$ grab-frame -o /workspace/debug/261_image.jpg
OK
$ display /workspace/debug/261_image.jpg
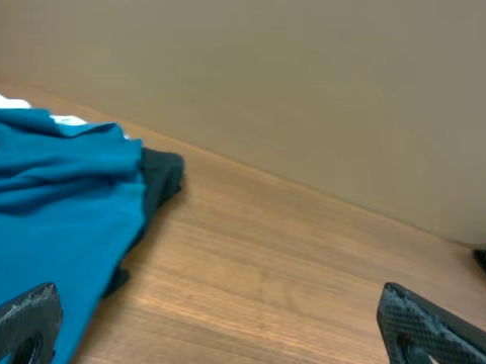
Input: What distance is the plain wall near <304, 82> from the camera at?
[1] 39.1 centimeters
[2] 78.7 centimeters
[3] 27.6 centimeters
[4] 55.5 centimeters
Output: 4
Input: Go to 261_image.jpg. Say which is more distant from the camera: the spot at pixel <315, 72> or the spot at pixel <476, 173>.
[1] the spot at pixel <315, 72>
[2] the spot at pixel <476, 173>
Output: 2
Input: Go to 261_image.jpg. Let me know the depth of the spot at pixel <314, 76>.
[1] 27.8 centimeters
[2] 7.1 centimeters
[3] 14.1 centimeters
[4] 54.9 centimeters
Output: 4
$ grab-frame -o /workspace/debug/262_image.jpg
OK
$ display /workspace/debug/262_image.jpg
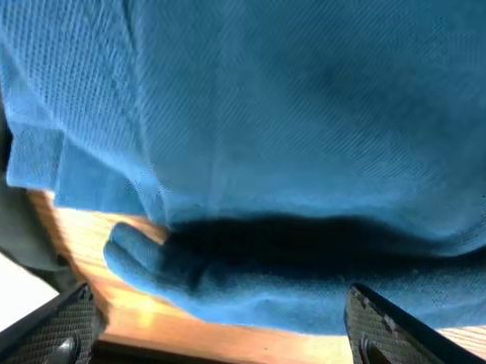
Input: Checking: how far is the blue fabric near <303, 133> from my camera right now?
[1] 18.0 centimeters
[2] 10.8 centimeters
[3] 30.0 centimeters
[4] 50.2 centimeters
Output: 2
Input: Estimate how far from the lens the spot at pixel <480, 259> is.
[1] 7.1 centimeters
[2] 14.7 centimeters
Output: 2
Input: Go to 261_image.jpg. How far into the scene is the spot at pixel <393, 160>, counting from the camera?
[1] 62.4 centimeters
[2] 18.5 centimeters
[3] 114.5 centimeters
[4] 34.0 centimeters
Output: 1
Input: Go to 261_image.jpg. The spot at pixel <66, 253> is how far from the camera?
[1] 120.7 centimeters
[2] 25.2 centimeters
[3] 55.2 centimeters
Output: 2
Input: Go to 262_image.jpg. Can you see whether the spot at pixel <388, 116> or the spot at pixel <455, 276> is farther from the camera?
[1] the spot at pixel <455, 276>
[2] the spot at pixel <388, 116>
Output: 1
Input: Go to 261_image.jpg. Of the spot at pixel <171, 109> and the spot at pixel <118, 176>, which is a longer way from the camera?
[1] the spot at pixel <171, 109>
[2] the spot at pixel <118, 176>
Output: 1
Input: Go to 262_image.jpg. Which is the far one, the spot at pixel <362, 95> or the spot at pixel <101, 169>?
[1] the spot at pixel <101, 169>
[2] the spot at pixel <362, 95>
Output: 1
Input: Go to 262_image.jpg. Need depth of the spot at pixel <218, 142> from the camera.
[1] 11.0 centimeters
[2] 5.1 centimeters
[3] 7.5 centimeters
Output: 1
